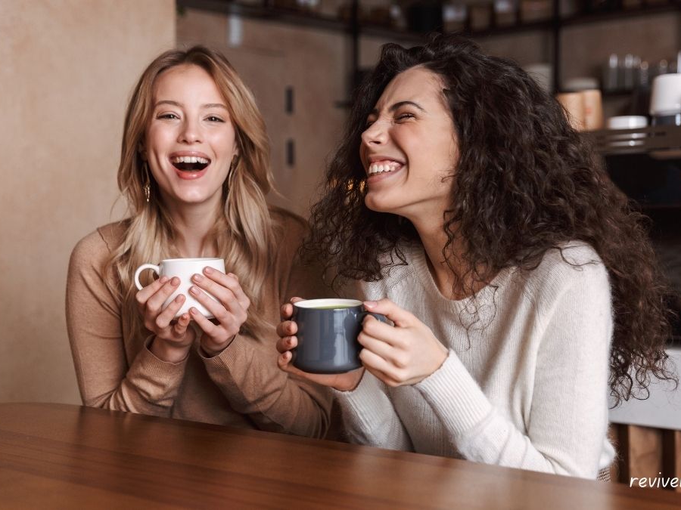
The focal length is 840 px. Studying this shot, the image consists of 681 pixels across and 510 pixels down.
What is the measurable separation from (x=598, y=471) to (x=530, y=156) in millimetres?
500

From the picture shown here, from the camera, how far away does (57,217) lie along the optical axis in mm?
2587

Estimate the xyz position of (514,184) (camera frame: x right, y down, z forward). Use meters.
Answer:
(0.28, -0.11, 1.33)

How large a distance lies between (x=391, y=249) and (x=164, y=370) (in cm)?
45

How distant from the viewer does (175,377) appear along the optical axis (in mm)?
1435

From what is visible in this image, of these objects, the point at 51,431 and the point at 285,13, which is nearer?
the point at 51,431

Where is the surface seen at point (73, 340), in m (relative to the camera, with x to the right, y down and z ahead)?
(-0.52, 0.17, 1.64)

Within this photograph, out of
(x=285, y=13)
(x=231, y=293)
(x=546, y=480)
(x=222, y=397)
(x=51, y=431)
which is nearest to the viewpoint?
(x=546, y=480)

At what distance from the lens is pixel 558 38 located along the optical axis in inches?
216

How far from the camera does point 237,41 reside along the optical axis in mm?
5035

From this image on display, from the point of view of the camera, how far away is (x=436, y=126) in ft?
4.51

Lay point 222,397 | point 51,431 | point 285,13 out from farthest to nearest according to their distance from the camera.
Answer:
point 285,13, point 222,397, point 51,431

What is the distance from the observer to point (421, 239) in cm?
152

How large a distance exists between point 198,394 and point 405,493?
886 millimetres

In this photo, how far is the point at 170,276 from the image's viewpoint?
1243 millimetres

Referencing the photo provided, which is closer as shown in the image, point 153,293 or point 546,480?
point 546,480

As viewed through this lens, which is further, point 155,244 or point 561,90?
point 561,90

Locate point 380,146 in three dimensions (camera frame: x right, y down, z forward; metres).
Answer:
(0.07, -0.18, 1.36)

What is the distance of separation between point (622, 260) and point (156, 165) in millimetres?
893

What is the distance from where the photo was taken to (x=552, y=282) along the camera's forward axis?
1234mm

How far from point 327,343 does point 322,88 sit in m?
4.67

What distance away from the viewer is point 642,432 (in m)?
1.69

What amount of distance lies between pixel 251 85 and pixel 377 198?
12.8 feet
